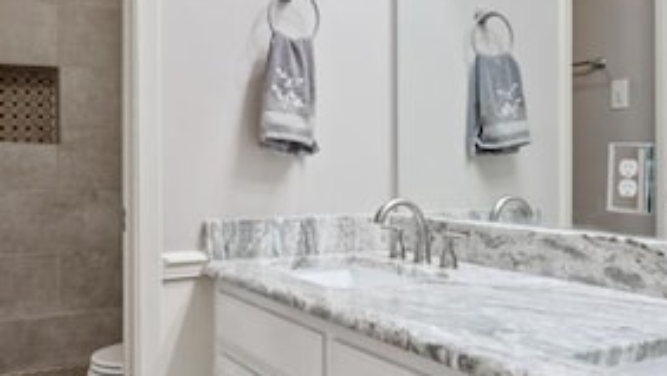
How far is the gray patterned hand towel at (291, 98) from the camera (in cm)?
191.3
